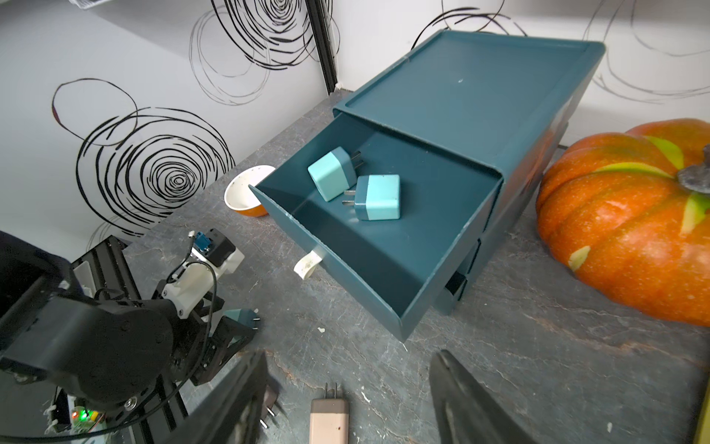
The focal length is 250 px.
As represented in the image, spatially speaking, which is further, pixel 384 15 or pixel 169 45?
pixel 384 15

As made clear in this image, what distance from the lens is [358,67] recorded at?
0.75m

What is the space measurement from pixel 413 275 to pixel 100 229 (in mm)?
716

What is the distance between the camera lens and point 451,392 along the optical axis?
7.9cm

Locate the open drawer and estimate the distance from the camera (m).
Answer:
(384, 276), 0.224 m

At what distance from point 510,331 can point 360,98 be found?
321 millimetres

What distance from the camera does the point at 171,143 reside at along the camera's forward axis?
59.8cm

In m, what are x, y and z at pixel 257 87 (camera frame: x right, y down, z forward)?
(-0.250, -0.342, 0.685)

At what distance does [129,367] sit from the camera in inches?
6.76

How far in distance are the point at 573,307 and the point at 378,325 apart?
0.811 feet

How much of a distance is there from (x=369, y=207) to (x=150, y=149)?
0.60 metres

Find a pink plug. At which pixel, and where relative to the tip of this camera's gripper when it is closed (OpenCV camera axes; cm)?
[329,421], offset (-2.1, 15.6, 17.7)

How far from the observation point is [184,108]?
0.59 m

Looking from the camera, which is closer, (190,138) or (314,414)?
(314,414)

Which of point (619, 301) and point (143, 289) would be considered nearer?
point (619, 301)

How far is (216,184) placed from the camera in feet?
2.05

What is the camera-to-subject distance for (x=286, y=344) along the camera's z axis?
0.36 metres

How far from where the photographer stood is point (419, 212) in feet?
0.82

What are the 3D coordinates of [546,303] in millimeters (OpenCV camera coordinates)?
(258, 100, 320)
